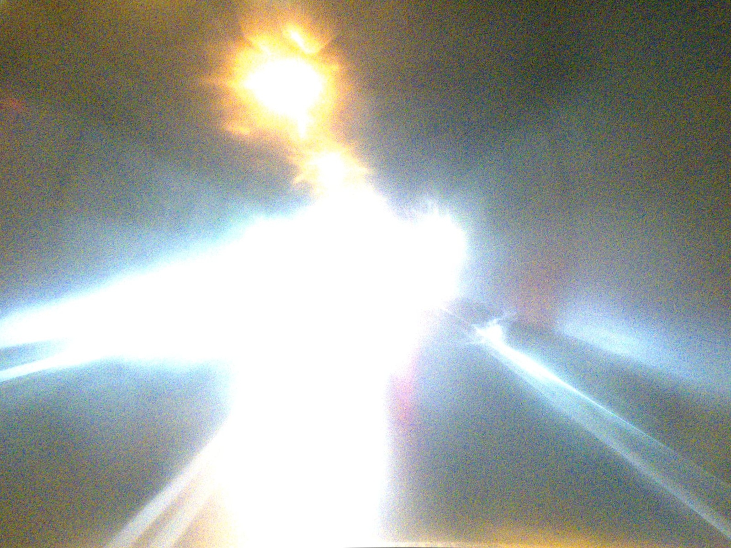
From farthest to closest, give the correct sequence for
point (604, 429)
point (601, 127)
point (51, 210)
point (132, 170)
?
point (132, 170)
point (51, 210)
point (601, 127)
point (604, 429)

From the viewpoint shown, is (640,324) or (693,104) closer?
(693,104)

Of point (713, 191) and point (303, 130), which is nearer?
point (713, 191)

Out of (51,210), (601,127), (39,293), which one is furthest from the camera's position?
(51,210)

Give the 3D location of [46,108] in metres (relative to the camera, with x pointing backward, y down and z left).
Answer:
(-13.64, -2.85, 5.76)

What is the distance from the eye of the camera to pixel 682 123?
9052 mm

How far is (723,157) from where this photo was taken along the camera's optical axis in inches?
317

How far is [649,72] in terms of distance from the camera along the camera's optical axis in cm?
963

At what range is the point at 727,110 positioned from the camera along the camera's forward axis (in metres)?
7.79

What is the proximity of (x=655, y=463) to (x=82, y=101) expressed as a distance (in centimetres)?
1289

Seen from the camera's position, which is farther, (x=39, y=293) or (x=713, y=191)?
(x=39, y=293)

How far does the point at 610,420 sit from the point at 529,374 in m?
3.37

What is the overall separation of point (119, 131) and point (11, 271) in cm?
504

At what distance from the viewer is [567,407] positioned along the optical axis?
8.20m

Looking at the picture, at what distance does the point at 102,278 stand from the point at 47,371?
7052mm

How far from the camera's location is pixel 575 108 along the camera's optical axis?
13.0m

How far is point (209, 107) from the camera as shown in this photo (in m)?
16.9

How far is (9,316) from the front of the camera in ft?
42.8

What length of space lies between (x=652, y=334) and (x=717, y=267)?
196 centimetres

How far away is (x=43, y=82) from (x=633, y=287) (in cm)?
1044

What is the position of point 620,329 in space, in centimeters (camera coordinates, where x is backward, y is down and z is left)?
(-1168, 85, -409)

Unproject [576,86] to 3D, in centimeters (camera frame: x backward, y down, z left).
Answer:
(-1289, -318, -374)

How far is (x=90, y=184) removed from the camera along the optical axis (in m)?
16.6
